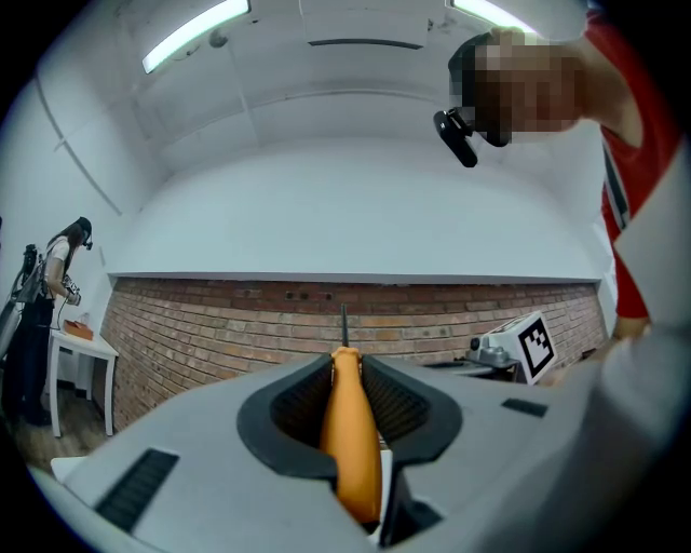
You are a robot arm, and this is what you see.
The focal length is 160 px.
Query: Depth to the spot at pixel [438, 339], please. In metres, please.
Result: 0.653 meters.
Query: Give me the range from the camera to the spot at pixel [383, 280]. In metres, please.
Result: 0.711 meters.
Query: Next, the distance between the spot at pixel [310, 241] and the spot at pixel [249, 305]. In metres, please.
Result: 0.449 meters.
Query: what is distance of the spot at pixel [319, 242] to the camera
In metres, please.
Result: 0.748 meters.
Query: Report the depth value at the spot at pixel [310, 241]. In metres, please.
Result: 0.753 meters.
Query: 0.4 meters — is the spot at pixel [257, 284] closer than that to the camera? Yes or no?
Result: No.
